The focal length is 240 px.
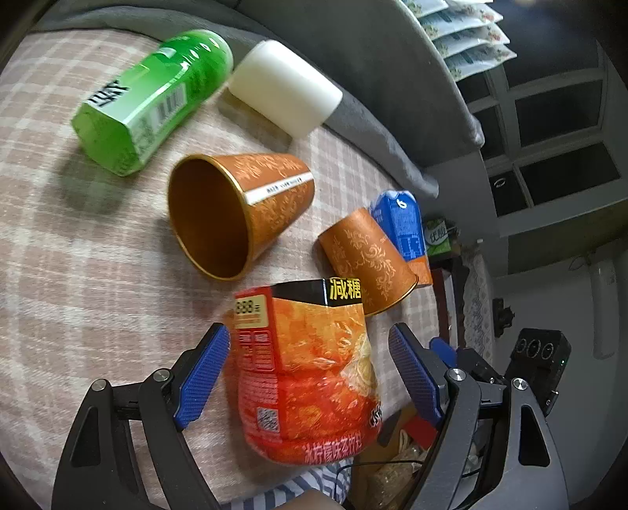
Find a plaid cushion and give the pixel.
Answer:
(79, 275)

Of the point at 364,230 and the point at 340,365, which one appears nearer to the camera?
the point at 340,365

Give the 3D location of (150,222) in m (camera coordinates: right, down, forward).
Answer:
(-0.100, -0.025, 0.127)

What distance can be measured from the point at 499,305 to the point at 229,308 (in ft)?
4.88

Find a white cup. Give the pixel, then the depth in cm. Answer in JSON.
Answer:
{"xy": [283, 88], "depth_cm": 17.0}

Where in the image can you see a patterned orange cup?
(240, 212)

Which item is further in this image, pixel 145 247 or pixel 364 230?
pixel 364 230

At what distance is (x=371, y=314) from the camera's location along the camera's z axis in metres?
0.20

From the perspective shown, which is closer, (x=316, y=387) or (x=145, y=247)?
(x=316, y=387)

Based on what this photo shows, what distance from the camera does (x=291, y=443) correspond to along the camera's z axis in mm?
87

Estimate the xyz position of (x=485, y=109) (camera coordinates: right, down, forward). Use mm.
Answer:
(1045, -904, 931)

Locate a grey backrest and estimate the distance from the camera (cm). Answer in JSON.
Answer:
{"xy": [373, 79], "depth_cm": 26.0}

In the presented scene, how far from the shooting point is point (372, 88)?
27.8cm

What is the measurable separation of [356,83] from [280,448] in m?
0.39

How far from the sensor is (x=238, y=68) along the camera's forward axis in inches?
5.98

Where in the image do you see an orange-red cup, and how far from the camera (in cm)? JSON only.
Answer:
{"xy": [367, 261], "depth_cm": 19.5}

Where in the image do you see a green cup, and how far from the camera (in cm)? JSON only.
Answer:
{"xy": [153, 98], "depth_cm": 8.6}

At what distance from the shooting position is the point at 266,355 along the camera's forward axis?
10.4 centimetres

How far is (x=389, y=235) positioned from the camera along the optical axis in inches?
10.74

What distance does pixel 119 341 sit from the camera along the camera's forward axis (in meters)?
0.10

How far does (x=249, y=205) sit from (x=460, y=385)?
110mm

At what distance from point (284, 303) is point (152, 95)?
0.13m

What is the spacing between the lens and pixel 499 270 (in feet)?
4.91
